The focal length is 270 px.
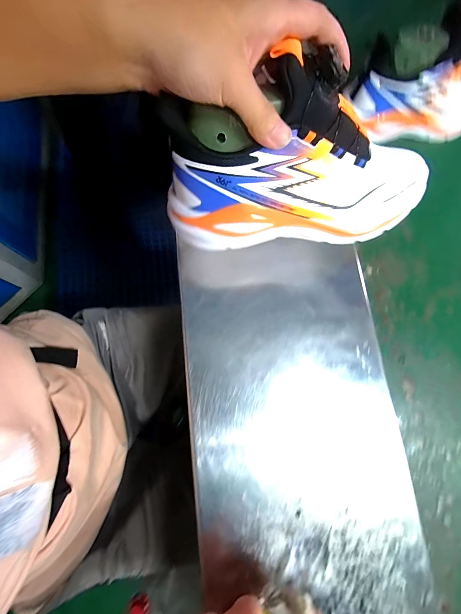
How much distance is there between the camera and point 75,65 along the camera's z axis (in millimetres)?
173

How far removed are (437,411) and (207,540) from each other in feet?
1.024

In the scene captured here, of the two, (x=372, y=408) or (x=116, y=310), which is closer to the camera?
(x=372, y=408)

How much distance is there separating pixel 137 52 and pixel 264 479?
378 millimetres

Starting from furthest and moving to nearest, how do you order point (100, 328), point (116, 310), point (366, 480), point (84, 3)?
point (116, 310) → point (100, 328) → point (366, 480) → point (84, 3)

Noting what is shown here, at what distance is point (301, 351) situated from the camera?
0.323 metres

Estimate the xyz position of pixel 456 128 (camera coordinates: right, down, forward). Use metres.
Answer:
(0.363, -0.287, 0.434)

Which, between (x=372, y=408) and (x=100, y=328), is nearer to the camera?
(x=372, y=408)

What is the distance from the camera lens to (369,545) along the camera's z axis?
281 mm

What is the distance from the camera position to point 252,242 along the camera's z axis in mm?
278

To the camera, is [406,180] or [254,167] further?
[406,180]

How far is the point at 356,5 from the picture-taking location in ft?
2.880

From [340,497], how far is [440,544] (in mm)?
139

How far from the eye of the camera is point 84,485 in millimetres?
320

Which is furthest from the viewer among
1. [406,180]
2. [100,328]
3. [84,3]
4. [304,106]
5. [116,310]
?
[116,310]

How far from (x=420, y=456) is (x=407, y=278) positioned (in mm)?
232

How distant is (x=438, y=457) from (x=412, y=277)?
0.768 feet

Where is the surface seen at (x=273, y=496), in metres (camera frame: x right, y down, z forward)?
(0.046, 0.203, 0.289)

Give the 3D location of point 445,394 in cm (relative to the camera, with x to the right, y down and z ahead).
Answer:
(27.8, 11.3, 34.9)

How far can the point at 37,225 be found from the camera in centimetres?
98.1

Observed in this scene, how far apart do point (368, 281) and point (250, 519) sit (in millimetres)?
325

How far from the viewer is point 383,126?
401mm

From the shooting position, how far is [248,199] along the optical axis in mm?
239
